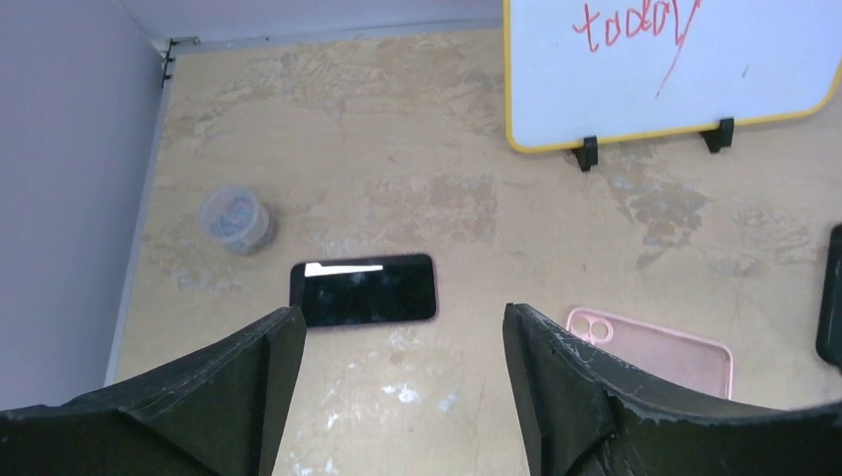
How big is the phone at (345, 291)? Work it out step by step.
True span ≈ 14.3 cm
Edges: (290, 295), (434, 286)
Apparent span = √((434 - 290)² + (295 - 286)²) = 144 px
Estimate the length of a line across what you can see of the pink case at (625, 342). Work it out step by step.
True span ≈ 15.5 cm
Edges: (566, 325), (732, 374)
Apparent span = √((732 - 566)² + (374 - 325)²) = 173 px
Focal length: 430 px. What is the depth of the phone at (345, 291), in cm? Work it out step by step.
Distance from the camera = focal length · true span / apparent span = 430 · 14.3 / 144 = 42.7 cm
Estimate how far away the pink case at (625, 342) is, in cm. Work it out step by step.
Distance from the camera = focal length · true span / apparent span = 430 · 15.5 / 173 = 38.5 cm
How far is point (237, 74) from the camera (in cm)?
54.1
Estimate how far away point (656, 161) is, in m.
0.472
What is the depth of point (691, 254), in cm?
43.1
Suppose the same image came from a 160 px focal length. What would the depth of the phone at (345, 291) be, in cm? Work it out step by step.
Distance from the camera = focal length · true span / apparent span = 160 · 14.3 / 144 = 15.9 cm
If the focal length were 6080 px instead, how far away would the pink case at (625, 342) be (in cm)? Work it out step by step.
Distance from the camera = focal length · true span / apparent span = 6080 · 15.5 / 173 = 544.7 cm
